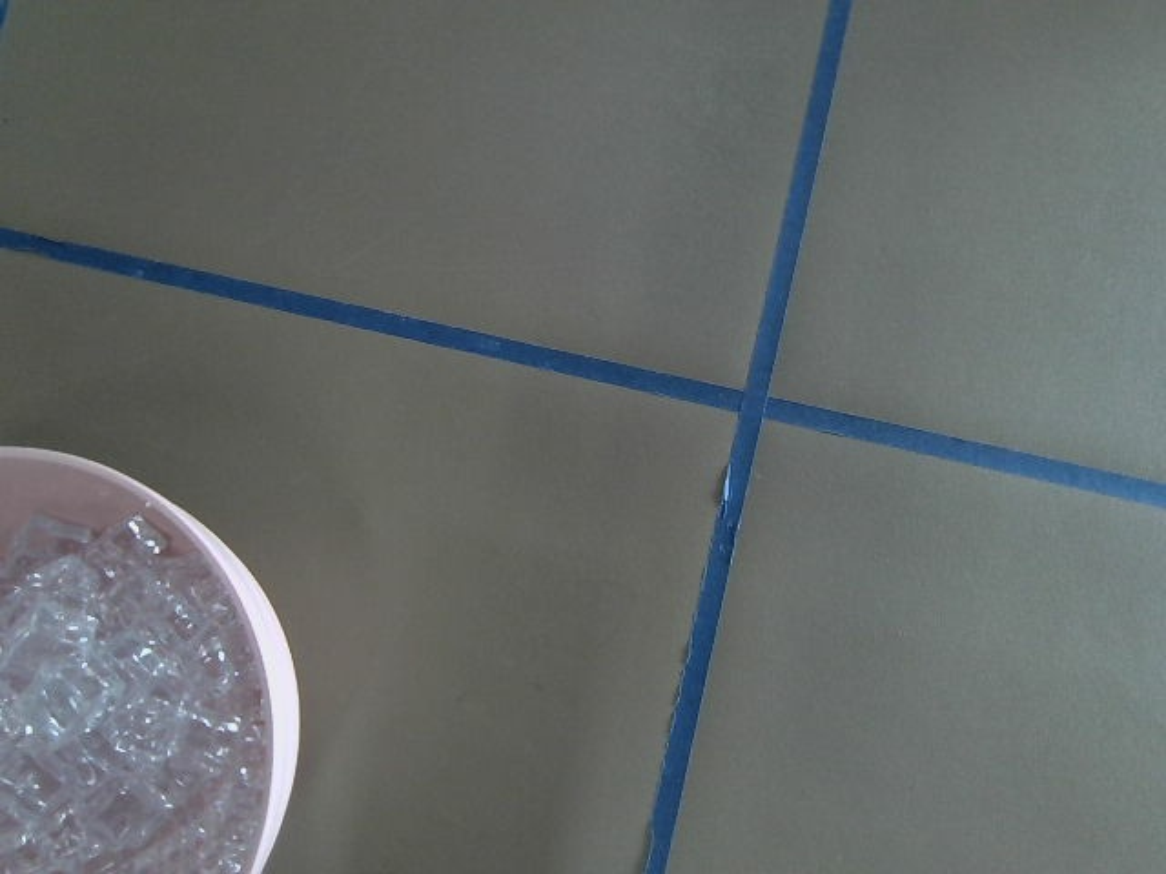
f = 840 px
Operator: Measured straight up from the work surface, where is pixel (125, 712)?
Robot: roughly 5.1 cm
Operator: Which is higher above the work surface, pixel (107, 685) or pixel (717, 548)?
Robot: pixel (107, 685)
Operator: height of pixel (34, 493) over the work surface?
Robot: roughly 6.2 cm
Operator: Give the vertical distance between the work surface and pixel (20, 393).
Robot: roughly 0.0 cm
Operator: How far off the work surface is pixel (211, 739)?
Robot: roughly 4.3 cm
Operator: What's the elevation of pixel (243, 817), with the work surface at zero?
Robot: roughly 4.9 cm
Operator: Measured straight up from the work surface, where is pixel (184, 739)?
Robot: roughly 4.5 cm
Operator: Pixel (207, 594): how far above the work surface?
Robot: roughly 4.2 cm
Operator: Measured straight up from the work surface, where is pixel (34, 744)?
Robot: roughly 5.6 cm
